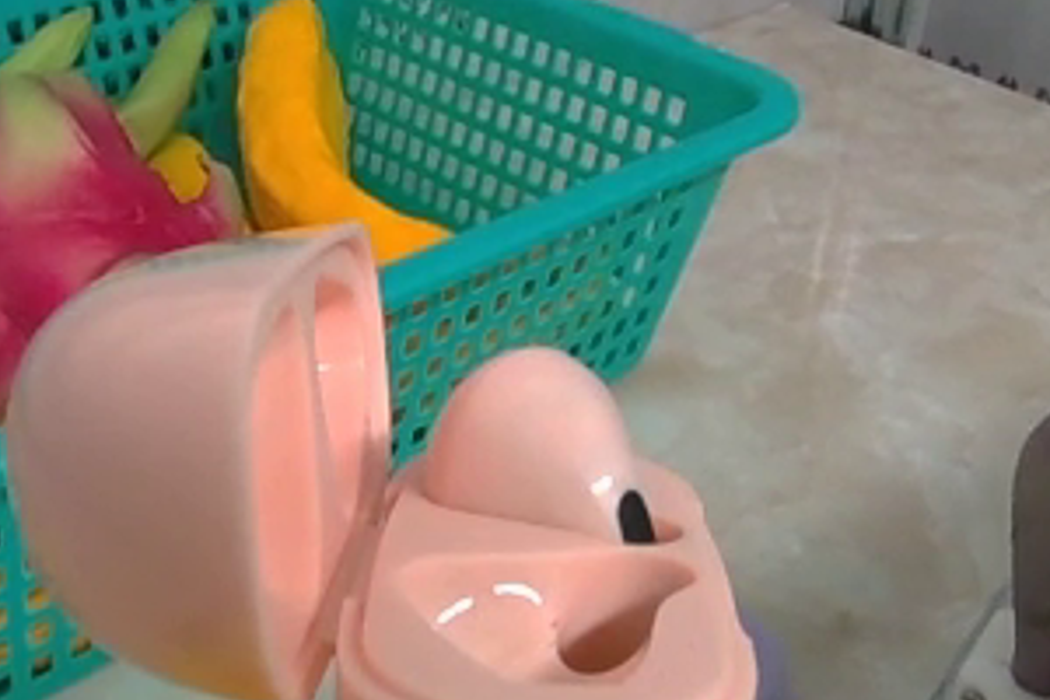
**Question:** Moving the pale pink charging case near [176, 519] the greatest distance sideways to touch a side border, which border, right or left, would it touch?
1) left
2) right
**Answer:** 2)

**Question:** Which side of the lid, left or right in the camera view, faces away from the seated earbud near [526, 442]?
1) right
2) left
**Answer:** 2)

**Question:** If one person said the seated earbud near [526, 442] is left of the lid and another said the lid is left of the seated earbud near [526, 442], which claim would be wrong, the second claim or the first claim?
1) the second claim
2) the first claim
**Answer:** 2)

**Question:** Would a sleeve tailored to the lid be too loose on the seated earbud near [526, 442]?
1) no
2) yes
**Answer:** 2)

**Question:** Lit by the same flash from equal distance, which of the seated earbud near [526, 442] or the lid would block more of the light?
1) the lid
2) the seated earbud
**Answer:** 1)

